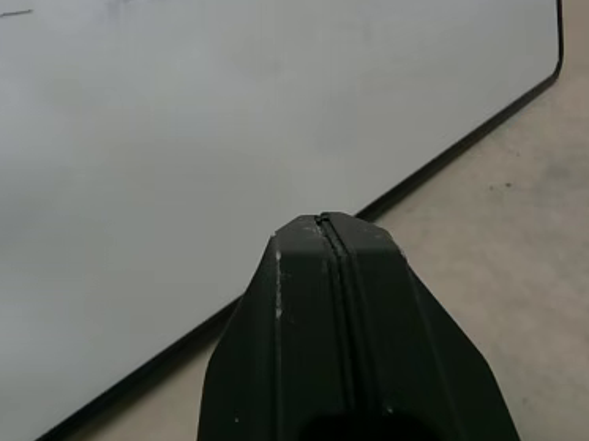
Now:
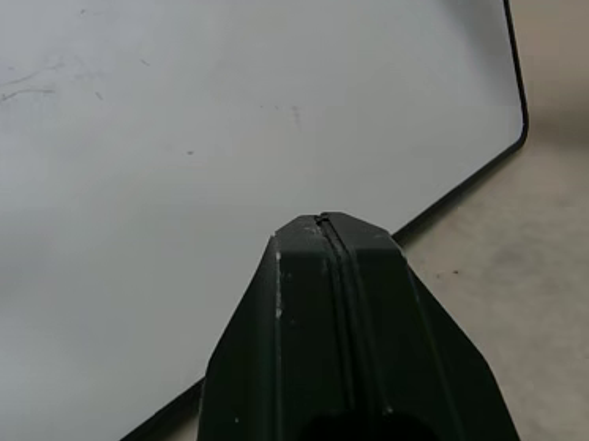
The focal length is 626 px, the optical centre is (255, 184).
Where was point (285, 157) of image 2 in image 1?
[358, 69]
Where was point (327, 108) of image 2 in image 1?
[395, 24]
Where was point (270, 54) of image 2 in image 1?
out of view
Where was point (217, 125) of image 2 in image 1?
[302, 35]
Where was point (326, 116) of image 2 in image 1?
[394, 32]
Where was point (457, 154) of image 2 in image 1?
[505, 77]
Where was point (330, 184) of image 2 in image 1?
[396, 98]
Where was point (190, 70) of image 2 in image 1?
out of view
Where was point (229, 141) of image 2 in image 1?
[312, 51]
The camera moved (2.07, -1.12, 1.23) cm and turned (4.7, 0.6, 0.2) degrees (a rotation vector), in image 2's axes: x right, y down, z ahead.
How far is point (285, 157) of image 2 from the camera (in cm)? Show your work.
Match in image 1: (358, 69)
Lens distortion: small
Corrected for the turn = (358, 69) rotated by (-4.7, -0.6, -0.2) degrees = (350, 121)
Parallax in x = 350 - 285 = 65 px
Pixels from centre = 350 - 255 = 95 px
Depth = (focal length * move right - pixels from centre * move ahead) / parallax = (626 * 2.07 - 95 * 1.23) / 65 = (1295.82 - 116.85) / 65 = 1178.97 / 65 = 18.1 cm
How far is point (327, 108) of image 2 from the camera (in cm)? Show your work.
Match in image 1: (395, 24)
Lens distortion: small
Corrected for the turn = (395, 24) rotated by (-4.7, -0.6, -0.2) degrees = (385, 78)
Parallax in x = 385 - 327 = 58 px
Pixels from centre = 385 - 255 = 130 px
Depth = (focal length * move right - pixels from centre * move ahead) / parallax = (626 * 2.07 - 130 * 1.23) / 58 = (1295.82 - 159.9) / 58 = 1135.92 / 58 = 19.6 cm
